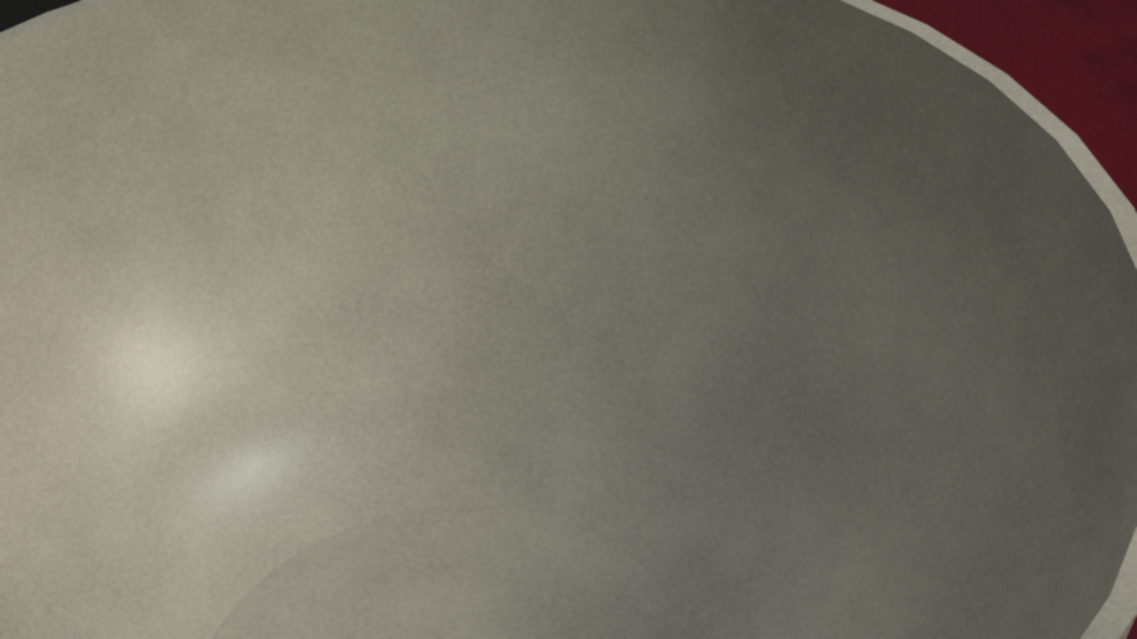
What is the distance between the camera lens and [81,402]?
0.931 ft

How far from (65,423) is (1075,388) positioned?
6.11 inches

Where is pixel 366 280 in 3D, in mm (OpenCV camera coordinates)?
(-35, -7, 303)

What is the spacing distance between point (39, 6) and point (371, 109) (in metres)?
0.492

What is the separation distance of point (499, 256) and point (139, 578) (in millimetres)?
80

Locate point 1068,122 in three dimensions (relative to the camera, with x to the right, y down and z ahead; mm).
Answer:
(105, -41, 370)

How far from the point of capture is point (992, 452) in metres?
0.244

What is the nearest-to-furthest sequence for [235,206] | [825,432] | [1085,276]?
[1085,276] < [825,432] < [235,206]

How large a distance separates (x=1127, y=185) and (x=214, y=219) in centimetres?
18.0

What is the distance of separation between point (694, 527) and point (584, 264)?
49 mm

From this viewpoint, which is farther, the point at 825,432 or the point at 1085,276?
the point at 825,432

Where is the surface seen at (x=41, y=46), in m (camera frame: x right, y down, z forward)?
(-0.081, -0.042, 0.274)

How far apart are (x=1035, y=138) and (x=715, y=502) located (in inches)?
3.18

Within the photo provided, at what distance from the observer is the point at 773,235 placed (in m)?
0.283

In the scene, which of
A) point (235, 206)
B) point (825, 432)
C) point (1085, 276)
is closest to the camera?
point (1085, 276)

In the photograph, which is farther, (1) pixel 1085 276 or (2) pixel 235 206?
(2) pixel 235 206

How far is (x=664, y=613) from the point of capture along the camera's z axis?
27.2 centimetres

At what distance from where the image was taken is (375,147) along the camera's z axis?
0.300 metres

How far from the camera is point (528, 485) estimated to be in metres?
0.293

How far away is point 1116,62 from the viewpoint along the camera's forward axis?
0.386m

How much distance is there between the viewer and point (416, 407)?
0.989 ft

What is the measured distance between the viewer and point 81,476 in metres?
0.281
